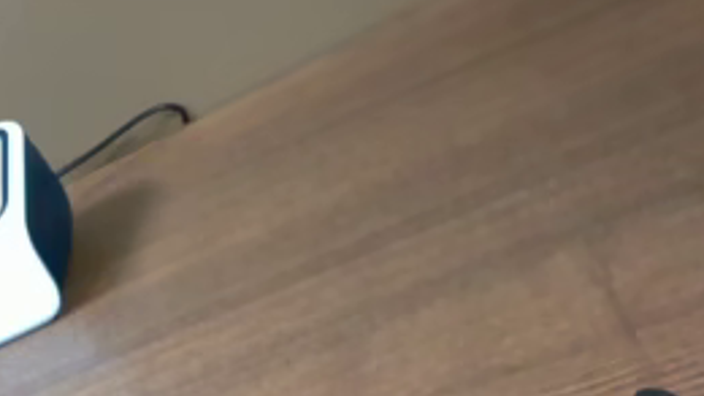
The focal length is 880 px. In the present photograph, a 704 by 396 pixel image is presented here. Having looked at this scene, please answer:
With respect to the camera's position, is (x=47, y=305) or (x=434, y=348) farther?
(x=47, y=305)

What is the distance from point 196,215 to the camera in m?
0.52

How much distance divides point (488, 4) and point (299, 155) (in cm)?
15.8

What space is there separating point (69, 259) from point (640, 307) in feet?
1.10

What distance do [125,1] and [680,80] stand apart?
0.35m

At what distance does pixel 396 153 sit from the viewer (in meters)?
0.48

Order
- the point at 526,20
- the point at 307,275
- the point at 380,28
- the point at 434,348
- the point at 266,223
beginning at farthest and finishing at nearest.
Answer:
the point at 380,28, the point at 526,20, the point at 266,223, the point at 307,275, the point at 434,348

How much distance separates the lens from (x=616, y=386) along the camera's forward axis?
0.32 meters

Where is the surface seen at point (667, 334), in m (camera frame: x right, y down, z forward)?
(0.103, 0.044, 0.322)

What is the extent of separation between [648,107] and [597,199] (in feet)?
0.20

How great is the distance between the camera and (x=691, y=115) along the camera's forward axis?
402mm

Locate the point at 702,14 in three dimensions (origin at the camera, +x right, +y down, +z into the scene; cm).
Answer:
(16.7, -9.0, 45.4)

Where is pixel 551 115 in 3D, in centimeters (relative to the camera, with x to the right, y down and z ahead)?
(9.3, -4.1, 44.5)

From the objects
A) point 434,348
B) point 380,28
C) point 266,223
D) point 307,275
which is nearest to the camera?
point 434,348

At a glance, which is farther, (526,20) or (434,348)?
(526,20)

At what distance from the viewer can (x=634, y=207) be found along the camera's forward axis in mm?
374

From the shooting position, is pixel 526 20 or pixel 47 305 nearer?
pixel 47 305

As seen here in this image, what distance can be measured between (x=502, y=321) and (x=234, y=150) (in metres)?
0.26

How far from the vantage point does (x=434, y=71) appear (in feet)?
1.73

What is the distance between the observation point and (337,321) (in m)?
0.40

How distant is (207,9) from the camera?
0.59 metres

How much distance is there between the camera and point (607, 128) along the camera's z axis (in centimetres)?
42.0

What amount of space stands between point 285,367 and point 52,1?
32.7 centimetres
